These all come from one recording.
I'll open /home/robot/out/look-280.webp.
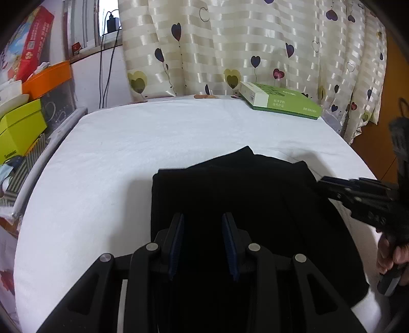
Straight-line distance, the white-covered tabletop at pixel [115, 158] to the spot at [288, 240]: 24.9cm.
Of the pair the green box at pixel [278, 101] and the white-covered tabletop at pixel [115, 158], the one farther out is the green box.
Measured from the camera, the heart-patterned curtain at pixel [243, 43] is 36.0cm away.
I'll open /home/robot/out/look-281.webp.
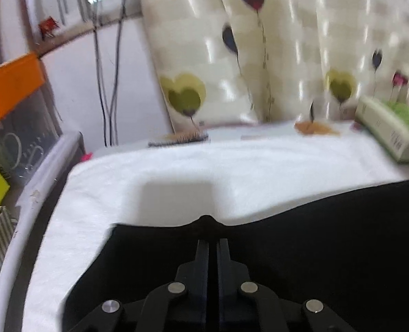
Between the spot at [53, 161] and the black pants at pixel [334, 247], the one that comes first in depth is the black pants at pixel [334, 247].
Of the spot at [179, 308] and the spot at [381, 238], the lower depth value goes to the spot at [179, 308].
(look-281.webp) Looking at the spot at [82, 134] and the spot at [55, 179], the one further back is the spot at [82, 134].
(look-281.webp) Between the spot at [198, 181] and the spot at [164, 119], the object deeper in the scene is the spot at [164, 119].
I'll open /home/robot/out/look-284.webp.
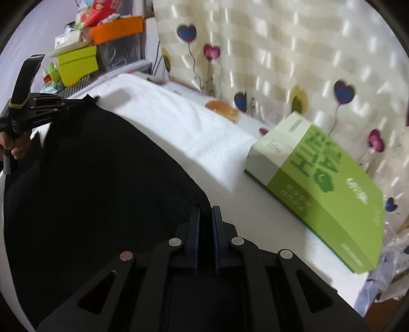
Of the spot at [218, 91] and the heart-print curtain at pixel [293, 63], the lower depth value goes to the heart-print curtain at pixel [293, 63].
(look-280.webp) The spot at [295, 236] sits 12.7cm from the camera.
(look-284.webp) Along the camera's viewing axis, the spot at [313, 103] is 21.7cm out.
